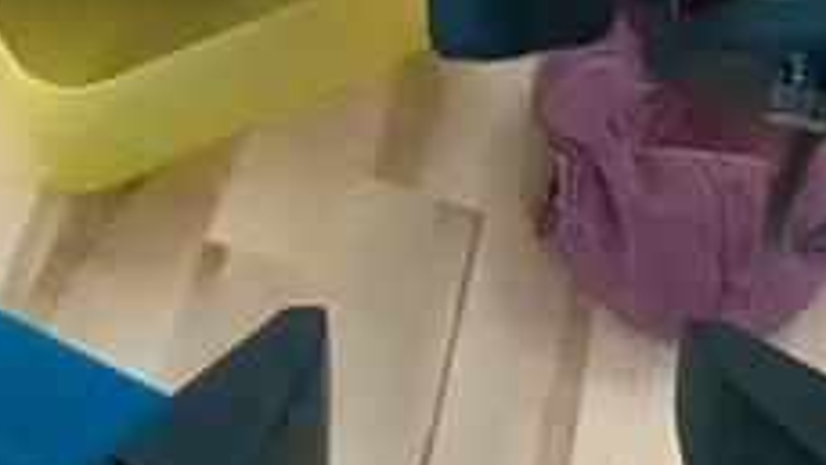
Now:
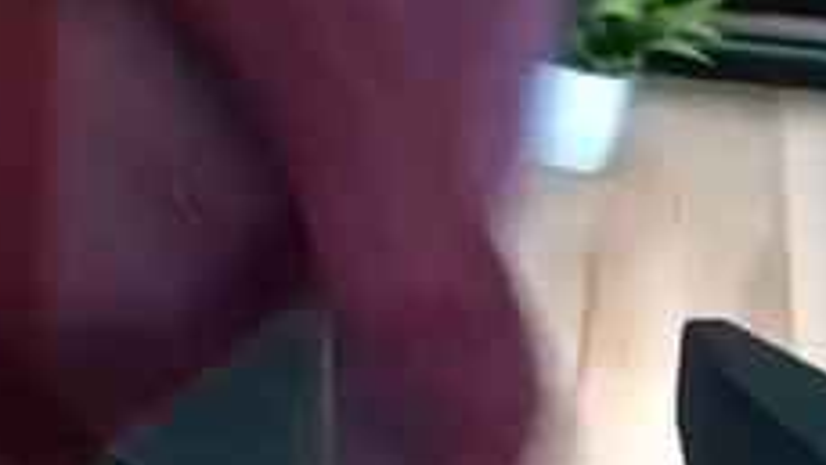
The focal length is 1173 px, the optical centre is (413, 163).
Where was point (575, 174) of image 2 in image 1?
out of view
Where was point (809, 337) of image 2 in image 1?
out of view
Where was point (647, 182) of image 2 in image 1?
out of view
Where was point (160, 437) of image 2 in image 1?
on the gripper
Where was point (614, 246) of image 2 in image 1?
out of view
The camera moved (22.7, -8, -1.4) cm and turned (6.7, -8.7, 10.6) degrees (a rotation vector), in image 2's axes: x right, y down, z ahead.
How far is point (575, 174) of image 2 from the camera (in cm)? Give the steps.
Same point in image 1: out of view, so can't triangulate
Depth ≈ 53.3 cm
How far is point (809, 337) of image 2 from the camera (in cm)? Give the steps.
Same point in image 1: out of view, so can't triangulate
Depth ≈ 47.1 cm
